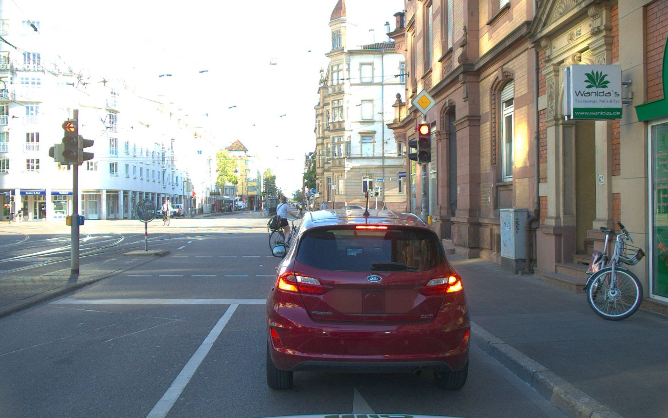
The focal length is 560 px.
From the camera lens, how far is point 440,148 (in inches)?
696

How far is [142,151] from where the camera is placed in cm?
7760

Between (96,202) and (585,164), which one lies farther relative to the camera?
(96,202)

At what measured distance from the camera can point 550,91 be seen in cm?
1043

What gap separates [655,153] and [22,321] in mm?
8581

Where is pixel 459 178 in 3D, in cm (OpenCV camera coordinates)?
(332, -72, 1552)

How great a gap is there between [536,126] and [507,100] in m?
2.53

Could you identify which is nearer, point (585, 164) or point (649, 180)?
point (649, 180)

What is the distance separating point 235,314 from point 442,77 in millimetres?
11707

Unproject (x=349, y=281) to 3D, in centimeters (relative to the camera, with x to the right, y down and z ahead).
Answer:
(7, 54, 420)

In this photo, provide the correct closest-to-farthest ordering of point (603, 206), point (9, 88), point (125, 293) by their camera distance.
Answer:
point (603, 206)
point (125, 293)
point (9, 88)

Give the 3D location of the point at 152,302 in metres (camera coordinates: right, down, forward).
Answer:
(-2.94, 1.44, 8.81)

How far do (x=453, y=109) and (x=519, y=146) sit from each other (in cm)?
542

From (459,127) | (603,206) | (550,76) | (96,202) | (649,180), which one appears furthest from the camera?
(96,202)

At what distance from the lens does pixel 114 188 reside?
221ft

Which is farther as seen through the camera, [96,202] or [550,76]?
[96,202]

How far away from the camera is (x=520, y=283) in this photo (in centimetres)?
1007

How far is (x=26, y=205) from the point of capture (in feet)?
235

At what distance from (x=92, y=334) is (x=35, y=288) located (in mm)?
3717

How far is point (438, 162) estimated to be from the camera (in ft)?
58.8

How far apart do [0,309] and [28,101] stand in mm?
61627

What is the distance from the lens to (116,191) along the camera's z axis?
7172 cm

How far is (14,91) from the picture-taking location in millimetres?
60943
